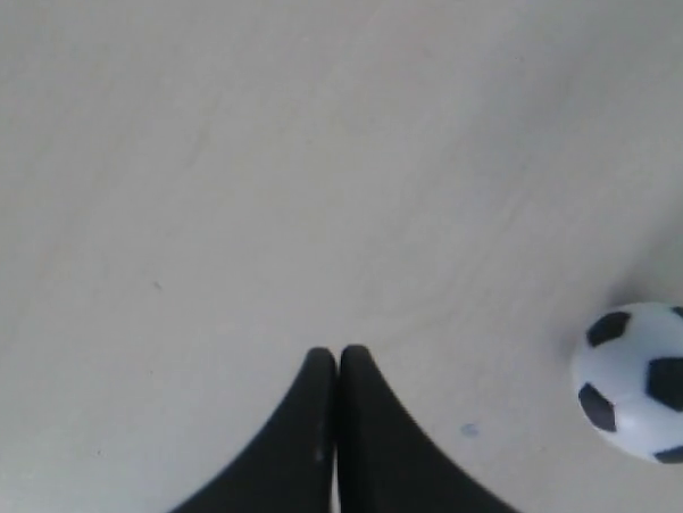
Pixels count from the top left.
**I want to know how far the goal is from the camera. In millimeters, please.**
not in the image

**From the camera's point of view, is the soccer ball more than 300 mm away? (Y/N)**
N

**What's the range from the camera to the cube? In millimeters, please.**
not in view

